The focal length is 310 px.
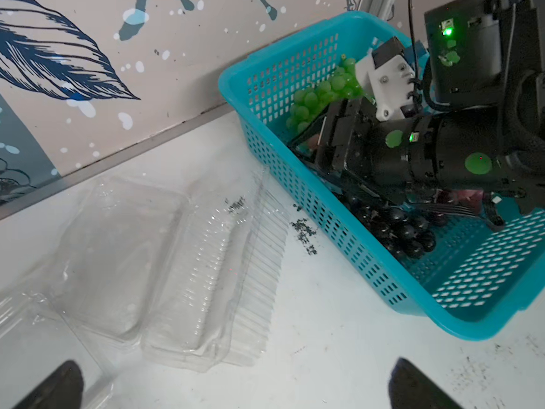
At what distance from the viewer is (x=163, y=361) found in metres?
0.31

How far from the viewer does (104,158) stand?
0.44m

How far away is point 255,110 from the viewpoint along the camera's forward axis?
42.9cm

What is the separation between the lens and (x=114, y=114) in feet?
1.35

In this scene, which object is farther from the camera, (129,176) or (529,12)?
(129,176)

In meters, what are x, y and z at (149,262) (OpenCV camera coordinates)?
(-0.146, 0.064, 0.356)

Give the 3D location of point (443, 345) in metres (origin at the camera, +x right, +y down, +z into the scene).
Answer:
(0.174, 0.137, 0.356)

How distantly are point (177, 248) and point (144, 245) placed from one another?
0.128 feet

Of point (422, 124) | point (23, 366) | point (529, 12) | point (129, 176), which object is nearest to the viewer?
point (529, 12)

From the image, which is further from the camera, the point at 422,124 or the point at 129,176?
the point at 129,176

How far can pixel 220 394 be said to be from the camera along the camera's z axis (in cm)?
30.4

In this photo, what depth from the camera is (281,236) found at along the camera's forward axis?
1.295ft

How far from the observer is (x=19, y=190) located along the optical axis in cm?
39.1

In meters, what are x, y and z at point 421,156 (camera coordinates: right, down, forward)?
(0.112, -0.035, 0.257)

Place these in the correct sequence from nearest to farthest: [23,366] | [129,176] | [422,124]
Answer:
1. [422,124]
2. [23,366]
3. [129,176]

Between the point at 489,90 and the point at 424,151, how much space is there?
5.9 centimetres

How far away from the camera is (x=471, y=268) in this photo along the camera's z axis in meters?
0.37

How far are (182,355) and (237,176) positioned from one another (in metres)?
0.22

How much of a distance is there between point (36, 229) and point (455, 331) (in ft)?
1.45

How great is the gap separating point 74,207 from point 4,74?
6.20 inches

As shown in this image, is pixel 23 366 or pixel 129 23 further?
pixel 129 23

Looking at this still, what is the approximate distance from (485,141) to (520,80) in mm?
38

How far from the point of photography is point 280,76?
432mm
